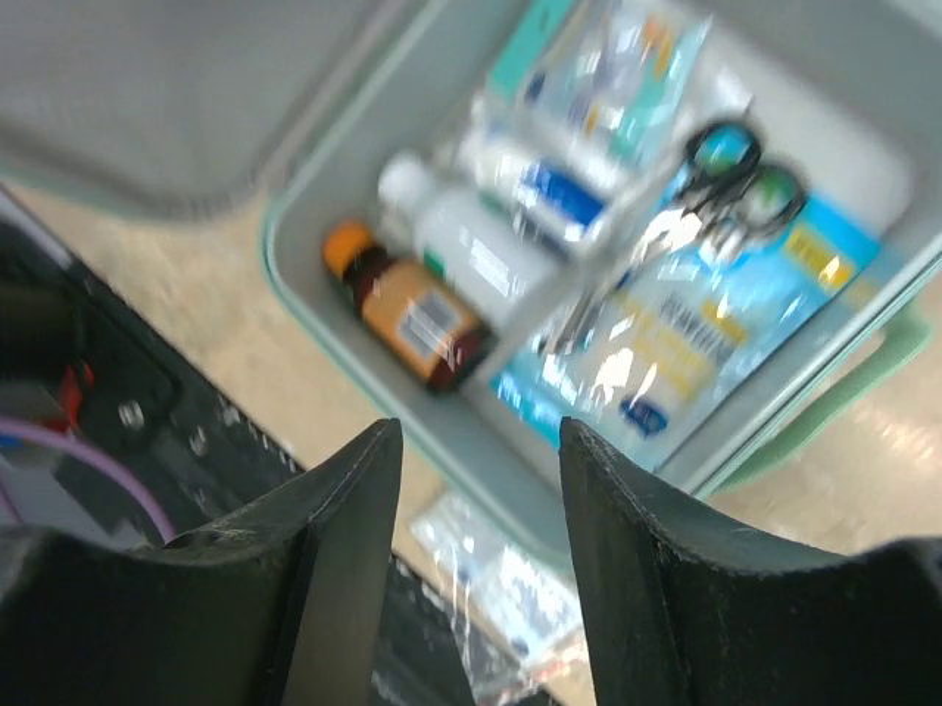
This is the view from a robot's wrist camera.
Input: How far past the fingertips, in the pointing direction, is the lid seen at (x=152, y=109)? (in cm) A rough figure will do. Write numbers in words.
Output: eleven centimetres
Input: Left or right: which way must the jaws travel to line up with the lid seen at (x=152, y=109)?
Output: left
